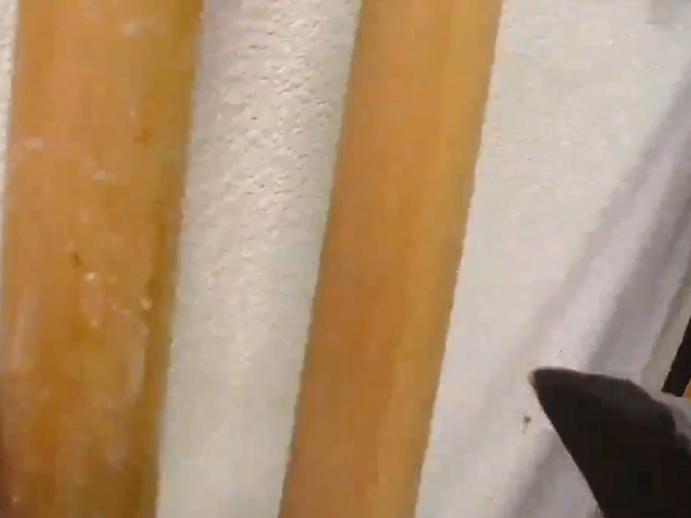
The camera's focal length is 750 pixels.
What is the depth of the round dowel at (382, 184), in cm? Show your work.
Real size ~ 2.9 cm
Edges: (333, 177), (471, 198)
Size in the image = sqrt((471 - 333)**2 + (198 - 177)**2) = 140 px
Distance from the camera = focal length * real size / size in the image = 750 * 2.9 / 140 = 15.5 cm
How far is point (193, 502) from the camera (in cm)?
28.6
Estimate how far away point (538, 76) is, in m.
0.313
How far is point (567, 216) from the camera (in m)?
0.372
